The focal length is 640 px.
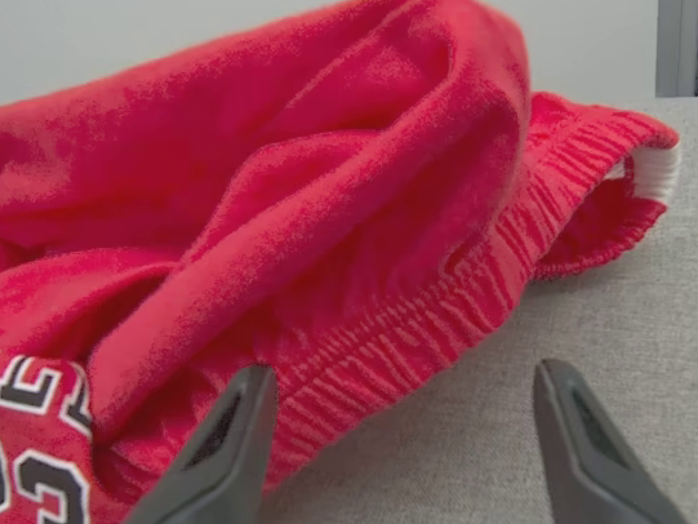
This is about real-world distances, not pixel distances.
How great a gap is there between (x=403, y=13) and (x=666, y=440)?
0.113 metres

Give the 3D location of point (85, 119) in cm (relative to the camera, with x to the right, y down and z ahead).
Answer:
(-5.4, -2.9, 13.8)

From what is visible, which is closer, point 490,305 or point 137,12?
point 490,305

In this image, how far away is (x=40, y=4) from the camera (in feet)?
2.473

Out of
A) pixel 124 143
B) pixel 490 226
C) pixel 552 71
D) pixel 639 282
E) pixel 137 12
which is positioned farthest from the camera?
pixel 137 12

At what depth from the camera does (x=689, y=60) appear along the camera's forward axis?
0.542 m

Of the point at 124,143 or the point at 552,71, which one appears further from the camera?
the point at 552,71

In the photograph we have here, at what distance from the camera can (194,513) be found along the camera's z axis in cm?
7.6

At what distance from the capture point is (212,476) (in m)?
0.081

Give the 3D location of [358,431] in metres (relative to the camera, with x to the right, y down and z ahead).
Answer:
(0.002, 0.045, 0.167)

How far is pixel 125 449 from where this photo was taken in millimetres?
119

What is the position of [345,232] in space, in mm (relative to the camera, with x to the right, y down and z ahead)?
(0, -4, 100)

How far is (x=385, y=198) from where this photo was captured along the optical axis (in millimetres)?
97

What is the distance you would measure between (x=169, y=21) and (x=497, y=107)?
2.260 ft

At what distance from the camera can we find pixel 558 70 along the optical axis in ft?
1.912

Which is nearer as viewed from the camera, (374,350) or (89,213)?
(374,350)

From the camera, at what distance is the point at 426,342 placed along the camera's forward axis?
111mm

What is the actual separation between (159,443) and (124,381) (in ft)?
0.047

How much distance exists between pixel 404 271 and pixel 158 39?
695 millimetres

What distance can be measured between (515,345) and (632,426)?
0.135ft

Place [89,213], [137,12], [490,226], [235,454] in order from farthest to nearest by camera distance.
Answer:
[137,12] > [89,213] > [490,226] > [235,454]

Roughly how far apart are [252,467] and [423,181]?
0.049m

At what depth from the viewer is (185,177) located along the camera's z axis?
134 mm
